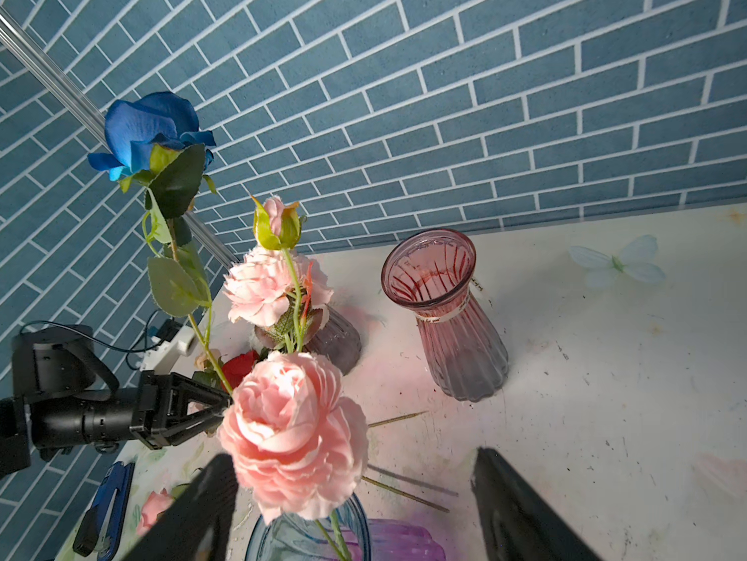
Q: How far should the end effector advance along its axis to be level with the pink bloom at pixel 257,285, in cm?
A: 12.9
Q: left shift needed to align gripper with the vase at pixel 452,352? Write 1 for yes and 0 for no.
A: 0
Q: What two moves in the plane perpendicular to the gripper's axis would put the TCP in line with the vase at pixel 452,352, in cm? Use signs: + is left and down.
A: [-12.5, +16.5]
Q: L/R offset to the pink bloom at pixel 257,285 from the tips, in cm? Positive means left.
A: +5.7
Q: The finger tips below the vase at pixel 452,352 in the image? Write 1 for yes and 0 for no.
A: 1
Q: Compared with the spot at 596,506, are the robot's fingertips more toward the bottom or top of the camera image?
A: top
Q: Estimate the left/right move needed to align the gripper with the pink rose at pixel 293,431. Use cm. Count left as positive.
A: +2.3
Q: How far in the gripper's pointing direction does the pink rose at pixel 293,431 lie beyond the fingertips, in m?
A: 0.043
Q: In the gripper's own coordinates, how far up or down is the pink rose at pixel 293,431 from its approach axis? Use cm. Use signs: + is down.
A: +3.7
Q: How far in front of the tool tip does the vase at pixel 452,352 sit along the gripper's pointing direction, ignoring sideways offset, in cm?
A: 25.1
